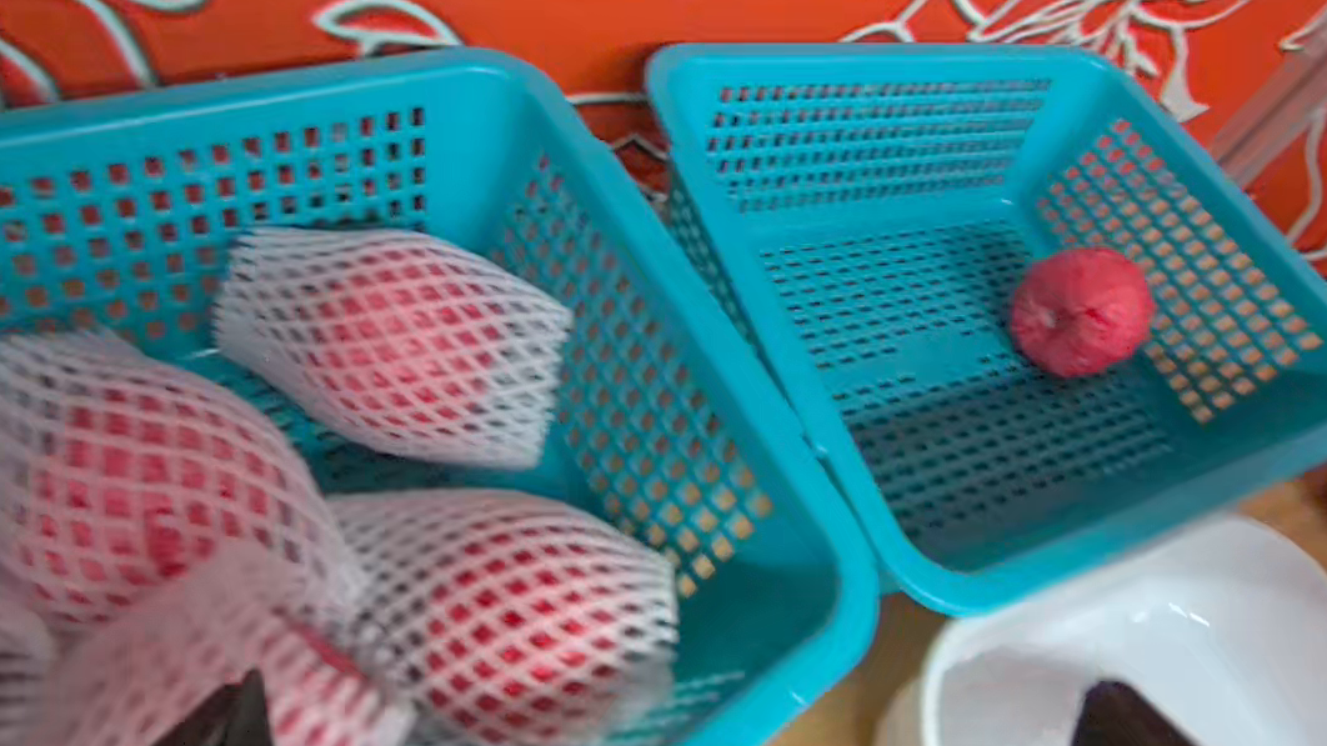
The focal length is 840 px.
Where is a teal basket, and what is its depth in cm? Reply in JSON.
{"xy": [885, 175], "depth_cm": 52.4}
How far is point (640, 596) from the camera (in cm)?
26.0
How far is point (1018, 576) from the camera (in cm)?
27.8
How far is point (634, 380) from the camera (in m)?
0.326
